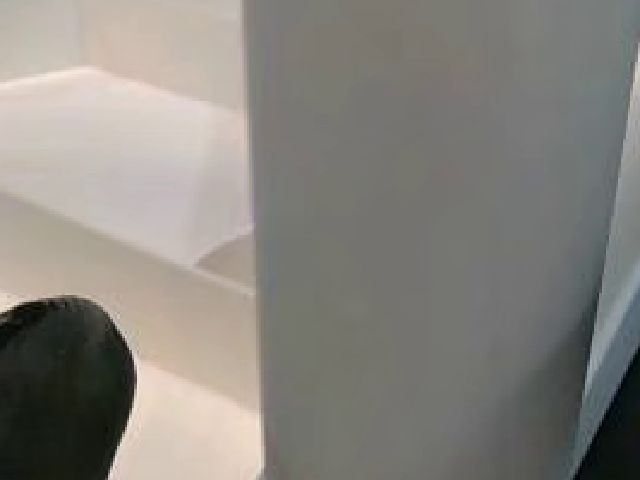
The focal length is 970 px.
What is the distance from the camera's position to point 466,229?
8.3 centimetres

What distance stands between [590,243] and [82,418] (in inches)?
1.99

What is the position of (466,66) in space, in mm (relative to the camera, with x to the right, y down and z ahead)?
(11, -13, 70)

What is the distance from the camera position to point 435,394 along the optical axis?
90 millimetres

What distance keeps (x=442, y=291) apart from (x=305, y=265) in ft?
0.042

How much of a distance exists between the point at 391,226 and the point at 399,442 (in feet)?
0.073

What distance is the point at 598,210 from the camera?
9.4 cm

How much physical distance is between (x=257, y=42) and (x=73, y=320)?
0.102 feet

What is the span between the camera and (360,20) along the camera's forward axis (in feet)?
0.228

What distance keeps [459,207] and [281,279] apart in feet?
0.065

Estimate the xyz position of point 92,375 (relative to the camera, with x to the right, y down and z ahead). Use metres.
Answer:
(-0.021, 0.012, 0.091)

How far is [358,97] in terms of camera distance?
7.3 cm

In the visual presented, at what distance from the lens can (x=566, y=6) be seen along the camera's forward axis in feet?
0.237

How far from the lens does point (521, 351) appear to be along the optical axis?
0.301 ft

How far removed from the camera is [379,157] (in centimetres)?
7.6

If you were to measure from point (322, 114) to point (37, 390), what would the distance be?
0.033 metres

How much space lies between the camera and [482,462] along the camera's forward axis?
95 millimetres

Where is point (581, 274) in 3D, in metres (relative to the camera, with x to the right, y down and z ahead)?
(0.025, 0.003, 0.095)
